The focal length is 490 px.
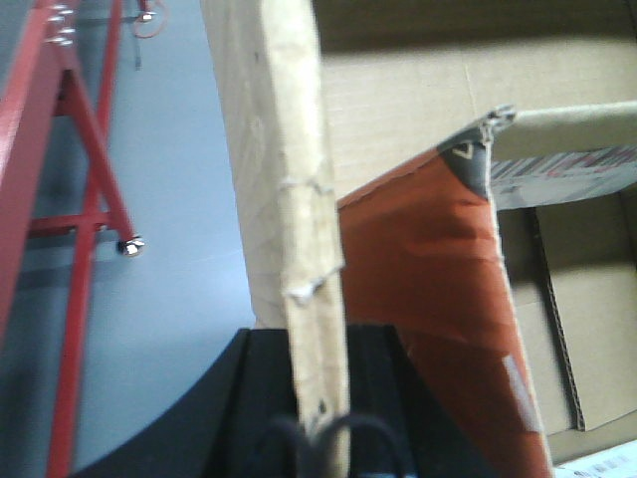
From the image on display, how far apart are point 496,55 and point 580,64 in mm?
59

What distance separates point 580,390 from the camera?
29.5 cm

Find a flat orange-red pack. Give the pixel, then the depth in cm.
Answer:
[419, 260], 19.1 cm

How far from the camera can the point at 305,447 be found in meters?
0.079

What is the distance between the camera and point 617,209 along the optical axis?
327mm

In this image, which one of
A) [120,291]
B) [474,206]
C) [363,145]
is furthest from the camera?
[120,291]

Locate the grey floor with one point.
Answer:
[179,179]

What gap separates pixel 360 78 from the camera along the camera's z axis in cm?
30.0

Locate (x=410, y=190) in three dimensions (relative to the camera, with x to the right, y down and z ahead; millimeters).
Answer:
(39, -10, 185)

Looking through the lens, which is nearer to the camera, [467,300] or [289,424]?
[289,424]

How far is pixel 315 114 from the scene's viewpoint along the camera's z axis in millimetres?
96

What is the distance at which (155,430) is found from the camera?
76 millimetres

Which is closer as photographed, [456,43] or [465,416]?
[465,416]

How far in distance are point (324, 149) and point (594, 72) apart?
30.9cm

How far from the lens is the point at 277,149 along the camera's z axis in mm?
99

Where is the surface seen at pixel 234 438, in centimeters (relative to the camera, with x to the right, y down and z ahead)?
(-1.2, 3.6, 8.0)

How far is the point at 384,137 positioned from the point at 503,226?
3.73 inches

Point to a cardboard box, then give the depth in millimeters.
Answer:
(278,150), 99 millimeters

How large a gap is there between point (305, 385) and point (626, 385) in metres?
0.302

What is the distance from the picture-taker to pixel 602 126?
0.201 meters
